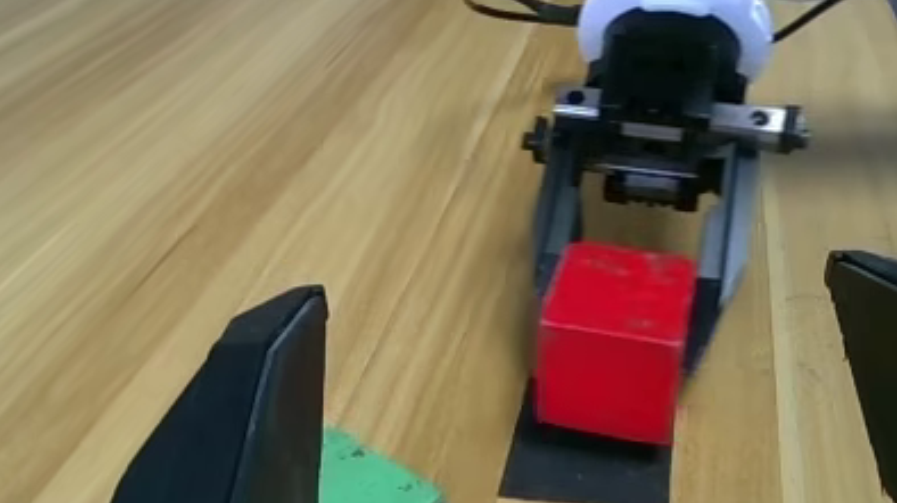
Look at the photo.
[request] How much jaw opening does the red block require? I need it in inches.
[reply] 1.5 inches
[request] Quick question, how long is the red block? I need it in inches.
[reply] 2.2 inches
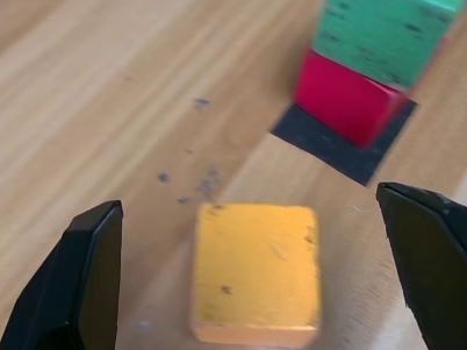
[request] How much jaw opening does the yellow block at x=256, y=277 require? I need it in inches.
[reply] 1.5 inches
